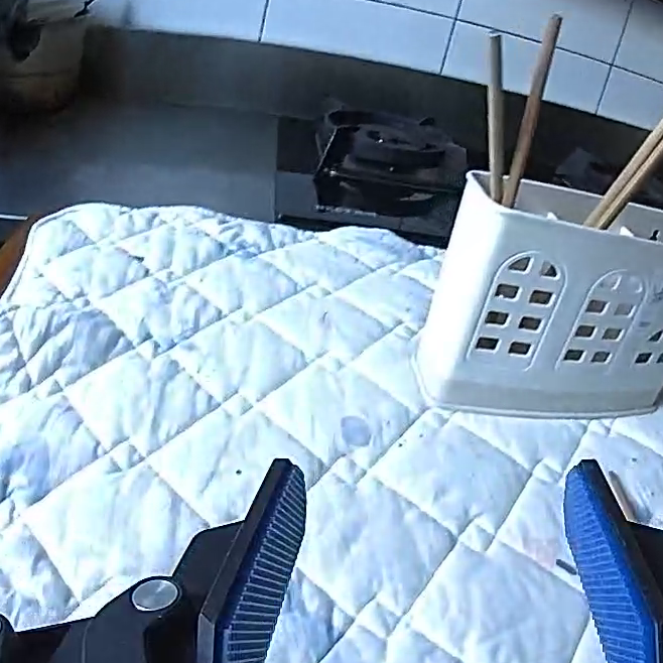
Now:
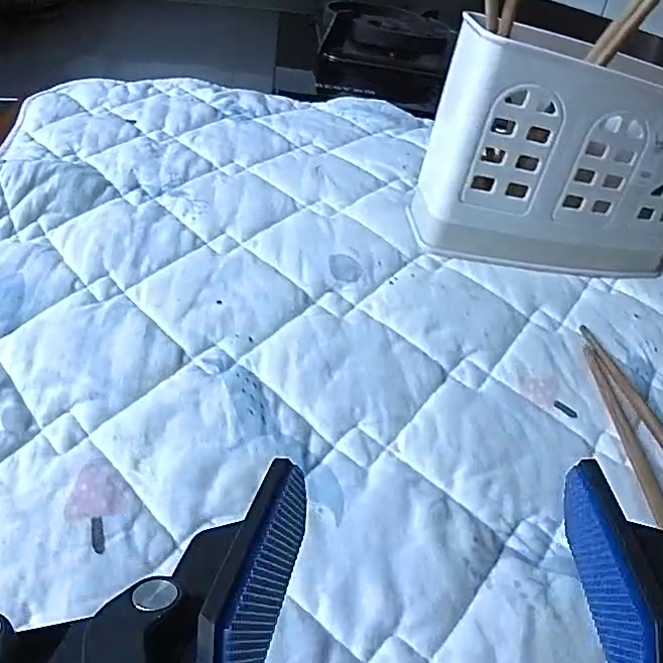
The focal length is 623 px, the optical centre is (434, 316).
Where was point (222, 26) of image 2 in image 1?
[223, 135]
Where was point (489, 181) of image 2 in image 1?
[493, 341]
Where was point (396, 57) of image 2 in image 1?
[395, 172]
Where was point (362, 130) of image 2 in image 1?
[365, 266]
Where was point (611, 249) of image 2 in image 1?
[609, 393]
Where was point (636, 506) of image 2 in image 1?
hidden
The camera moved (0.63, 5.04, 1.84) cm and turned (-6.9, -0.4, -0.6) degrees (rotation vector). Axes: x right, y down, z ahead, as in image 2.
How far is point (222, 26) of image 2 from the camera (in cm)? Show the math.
Same point in image 1: (223, 135)
Lens distortion: too large to triangulate
Depth ≈ 80.0 cm
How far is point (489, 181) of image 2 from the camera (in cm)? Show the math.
Same point in image 1: (493, 341)
Lens distortion: small
Corrected for the turn = (493, 341) rotated by (6.9, 0.4, 0.6) degrees = (498, 266)
Disparity in y = 266 - 181 = 85 px
Pixels from centre = 266 - 316 = -50 px
Depth = (focal length × move down - pixels from centre × move ahead) / disparity = (623 × 5.04 - (-50) × 1.84) / 85 = (3139.92 - (-92)) / 85 = 3231.92 / 85 = 38.0 cm
